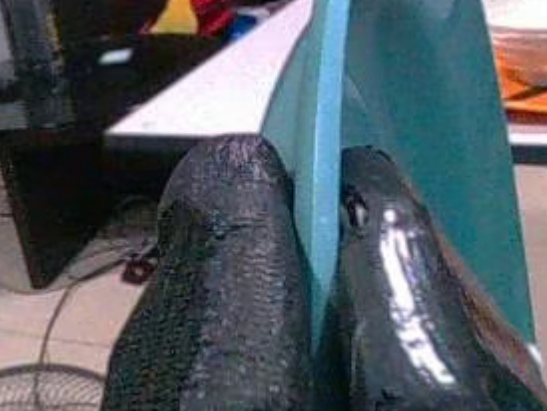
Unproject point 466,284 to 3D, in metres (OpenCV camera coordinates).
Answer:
(0.017, 0.007, 0.073)

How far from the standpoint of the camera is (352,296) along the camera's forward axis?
70 mm

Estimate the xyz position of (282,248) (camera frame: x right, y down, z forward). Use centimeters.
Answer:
(0.1, 0.4, 7.2)

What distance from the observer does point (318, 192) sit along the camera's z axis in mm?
77

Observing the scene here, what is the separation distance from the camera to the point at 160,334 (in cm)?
6.6

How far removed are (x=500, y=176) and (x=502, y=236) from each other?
16mm

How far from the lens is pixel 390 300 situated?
0.224ft

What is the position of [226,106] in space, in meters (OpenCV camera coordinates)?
(-0.044, -0.092, 0.755)

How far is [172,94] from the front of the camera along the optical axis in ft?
2.666

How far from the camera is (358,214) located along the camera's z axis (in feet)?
0.253

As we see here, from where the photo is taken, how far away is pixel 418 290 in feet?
0.226

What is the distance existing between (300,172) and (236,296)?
0.019m

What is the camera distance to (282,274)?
2.74 inches

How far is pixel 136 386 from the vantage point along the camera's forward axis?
6.4 cm
